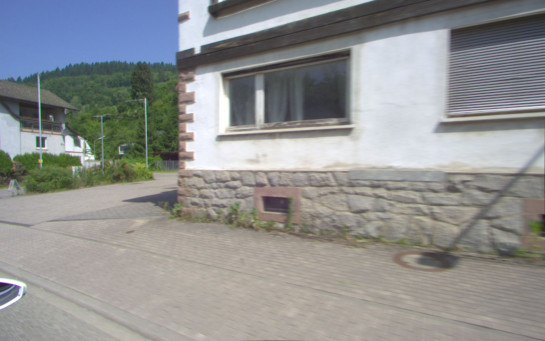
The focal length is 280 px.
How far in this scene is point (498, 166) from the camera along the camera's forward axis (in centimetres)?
411

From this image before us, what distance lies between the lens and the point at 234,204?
6231 millimetres

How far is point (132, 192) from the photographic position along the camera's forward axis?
1351 cm

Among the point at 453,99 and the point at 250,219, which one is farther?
the point at 250,219

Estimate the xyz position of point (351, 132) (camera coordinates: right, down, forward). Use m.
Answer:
(1.42, -0.75, 5.05)

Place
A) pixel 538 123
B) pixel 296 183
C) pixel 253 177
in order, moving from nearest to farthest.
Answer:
pixel 538 123
pixel 296 183
pixel 253 177

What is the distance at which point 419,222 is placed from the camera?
14.8 ft

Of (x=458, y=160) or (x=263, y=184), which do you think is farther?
(x=263, y=184)

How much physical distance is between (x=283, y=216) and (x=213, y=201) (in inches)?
72.0

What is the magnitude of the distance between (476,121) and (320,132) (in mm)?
2429

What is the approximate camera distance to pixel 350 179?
503 centimetres

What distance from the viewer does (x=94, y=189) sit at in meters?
16.2

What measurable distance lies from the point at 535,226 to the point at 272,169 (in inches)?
166

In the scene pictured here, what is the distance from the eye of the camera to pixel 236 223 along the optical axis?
6170mm

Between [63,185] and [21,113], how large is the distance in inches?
767

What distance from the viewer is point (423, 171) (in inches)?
177

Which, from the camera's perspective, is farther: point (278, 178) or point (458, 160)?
point (278, 178)

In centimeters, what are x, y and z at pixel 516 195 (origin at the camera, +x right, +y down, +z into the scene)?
(346, 27, 396)

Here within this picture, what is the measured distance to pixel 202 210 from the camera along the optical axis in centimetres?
664

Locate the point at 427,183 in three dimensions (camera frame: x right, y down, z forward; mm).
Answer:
(2489, 129, 4479)

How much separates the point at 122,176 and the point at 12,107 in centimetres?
1842

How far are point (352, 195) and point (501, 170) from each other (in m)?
2.17

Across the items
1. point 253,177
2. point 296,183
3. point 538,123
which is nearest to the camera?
point 538,123
